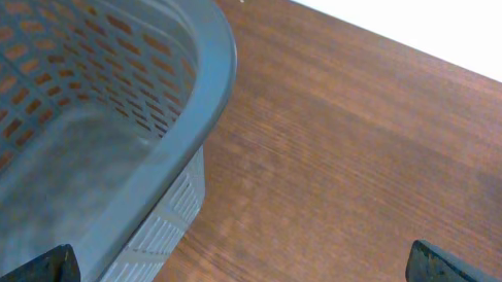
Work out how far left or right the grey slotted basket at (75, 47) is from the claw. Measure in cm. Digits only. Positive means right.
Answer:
-17.5
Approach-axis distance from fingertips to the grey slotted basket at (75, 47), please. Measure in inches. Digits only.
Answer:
10.9
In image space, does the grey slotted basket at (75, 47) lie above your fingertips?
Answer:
yes
